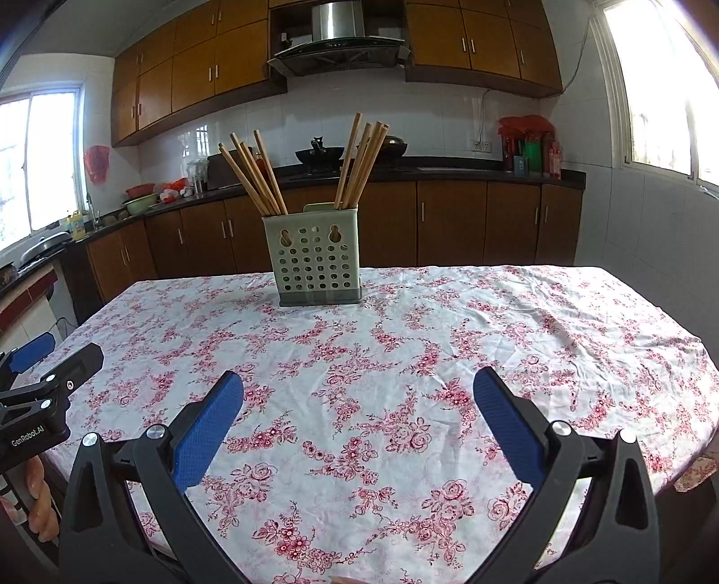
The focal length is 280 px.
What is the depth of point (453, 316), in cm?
37.2
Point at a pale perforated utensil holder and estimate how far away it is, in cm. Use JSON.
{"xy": [313, 246], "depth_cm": 37.9}
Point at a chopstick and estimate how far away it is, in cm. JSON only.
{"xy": [350, 147], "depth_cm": 29.4}
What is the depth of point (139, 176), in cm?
189.6
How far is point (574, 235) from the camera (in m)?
1.425
